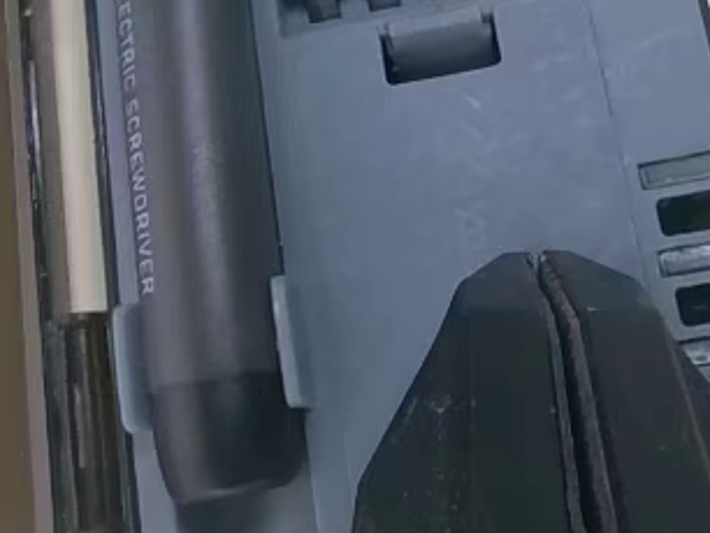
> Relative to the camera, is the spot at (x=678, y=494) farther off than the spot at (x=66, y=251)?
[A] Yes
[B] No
B
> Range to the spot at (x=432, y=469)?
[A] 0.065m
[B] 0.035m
A
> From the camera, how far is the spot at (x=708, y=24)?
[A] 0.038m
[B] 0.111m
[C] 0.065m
B
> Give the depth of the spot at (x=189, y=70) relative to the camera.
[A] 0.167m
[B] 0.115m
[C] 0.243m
B
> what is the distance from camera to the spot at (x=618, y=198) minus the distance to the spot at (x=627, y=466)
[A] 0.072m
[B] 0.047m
B
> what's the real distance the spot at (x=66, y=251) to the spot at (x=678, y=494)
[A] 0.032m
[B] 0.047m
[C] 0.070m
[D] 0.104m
D
